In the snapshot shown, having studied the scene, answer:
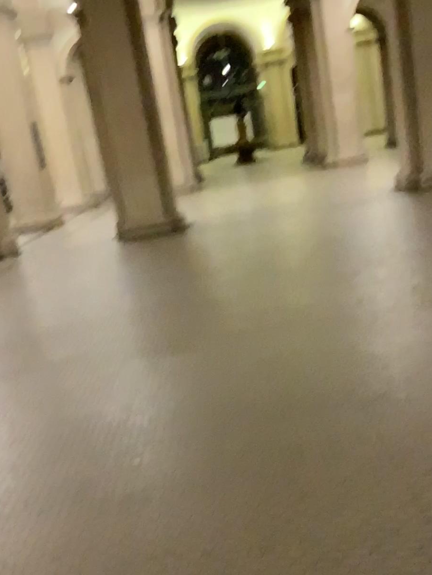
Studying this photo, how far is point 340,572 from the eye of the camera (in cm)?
217

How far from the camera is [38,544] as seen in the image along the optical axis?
2.69 m

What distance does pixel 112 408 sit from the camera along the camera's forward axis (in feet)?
13.2

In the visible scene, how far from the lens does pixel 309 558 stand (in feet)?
7.47

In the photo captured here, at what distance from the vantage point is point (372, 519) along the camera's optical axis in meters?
2.44

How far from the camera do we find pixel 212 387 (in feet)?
13.4

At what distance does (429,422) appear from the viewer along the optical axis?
3132 mm

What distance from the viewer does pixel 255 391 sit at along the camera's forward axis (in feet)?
12.8

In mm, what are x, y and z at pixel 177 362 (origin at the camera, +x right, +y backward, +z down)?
(-239, -4659, 465)

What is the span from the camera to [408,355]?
4.05 meters

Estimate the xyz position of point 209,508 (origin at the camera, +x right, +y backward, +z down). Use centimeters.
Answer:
(-3, -272, 80)

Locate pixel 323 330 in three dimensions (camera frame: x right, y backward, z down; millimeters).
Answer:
(679, -4787, 275)
